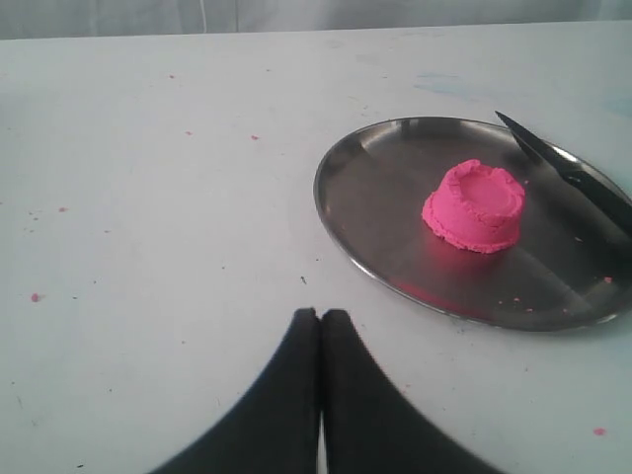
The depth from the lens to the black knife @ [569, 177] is 42 cm.
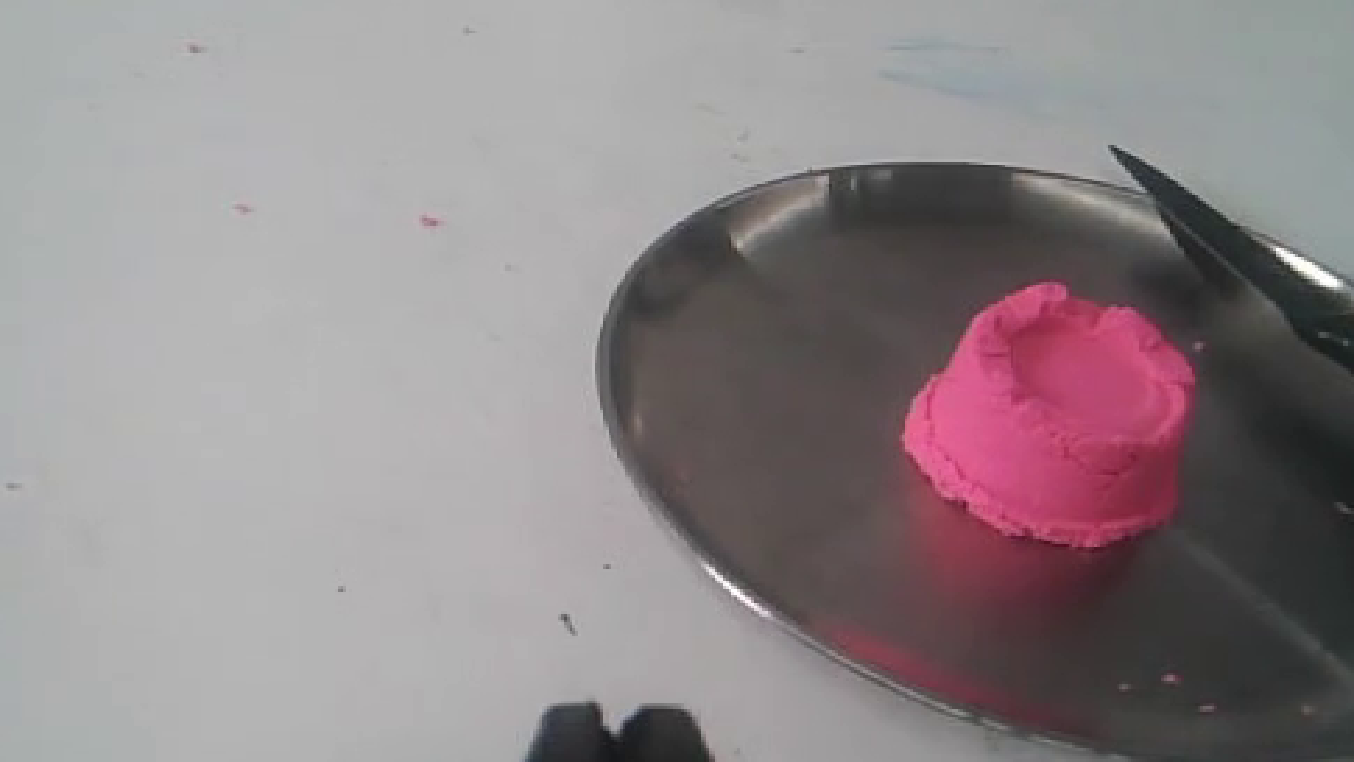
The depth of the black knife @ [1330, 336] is 42 cm.
